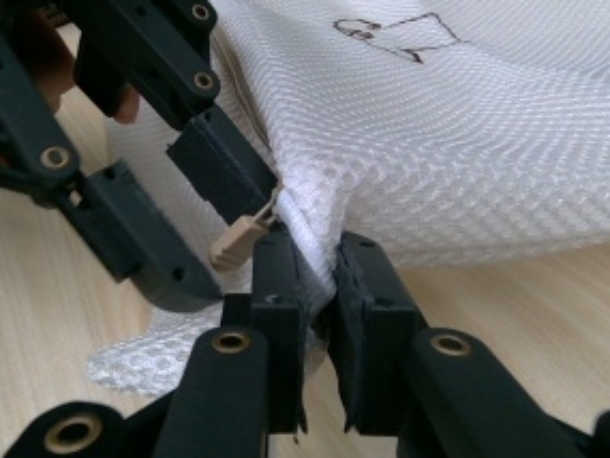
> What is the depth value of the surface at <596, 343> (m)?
0.16
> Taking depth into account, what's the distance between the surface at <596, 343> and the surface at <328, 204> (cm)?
12
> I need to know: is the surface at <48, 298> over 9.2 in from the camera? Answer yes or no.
no
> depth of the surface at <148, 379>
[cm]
9
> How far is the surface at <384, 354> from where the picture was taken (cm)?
7
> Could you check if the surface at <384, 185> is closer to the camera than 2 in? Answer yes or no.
no
